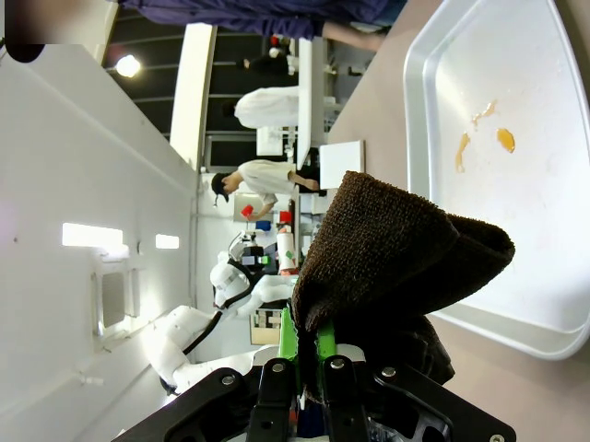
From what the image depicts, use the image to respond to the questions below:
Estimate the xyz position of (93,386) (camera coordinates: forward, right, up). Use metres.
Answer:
(2.241, -1.685, -1.333)

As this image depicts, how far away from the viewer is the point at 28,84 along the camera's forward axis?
4.938 ft

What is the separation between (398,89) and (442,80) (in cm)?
16.9

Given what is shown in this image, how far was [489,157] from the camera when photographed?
0.968 ft

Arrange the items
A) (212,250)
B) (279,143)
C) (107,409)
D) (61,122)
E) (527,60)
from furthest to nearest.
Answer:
(212,250) → (279,143) → (107,409) → (61,122) → (527,60)

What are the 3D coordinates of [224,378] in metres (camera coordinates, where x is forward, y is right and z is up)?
(0.098, -0.022, -0.048)

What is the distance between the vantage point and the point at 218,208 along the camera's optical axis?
19.079 feet

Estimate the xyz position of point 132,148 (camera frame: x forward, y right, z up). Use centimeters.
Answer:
(324.9, -173.7, 83.4)

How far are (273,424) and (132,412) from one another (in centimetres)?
375.2

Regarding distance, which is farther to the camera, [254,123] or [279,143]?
[279,143]

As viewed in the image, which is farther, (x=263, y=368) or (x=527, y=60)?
(x=527, y=60)

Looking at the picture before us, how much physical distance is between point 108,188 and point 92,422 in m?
2.093

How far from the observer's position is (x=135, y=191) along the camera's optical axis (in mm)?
3392

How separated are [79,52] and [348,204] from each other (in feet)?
9.413

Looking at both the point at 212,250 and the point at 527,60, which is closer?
the point at 527,60

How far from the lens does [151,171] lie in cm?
382.3

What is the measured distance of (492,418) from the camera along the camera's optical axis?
6.9 centimetres

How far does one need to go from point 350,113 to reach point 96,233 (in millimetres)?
2538

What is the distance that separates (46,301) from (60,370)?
0.524 m

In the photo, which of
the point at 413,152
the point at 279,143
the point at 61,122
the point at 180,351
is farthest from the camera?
the point at 279,143

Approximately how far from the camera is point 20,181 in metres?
1.579

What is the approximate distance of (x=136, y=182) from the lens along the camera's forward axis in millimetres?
3423

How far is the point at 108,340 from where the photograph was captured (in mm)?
2624
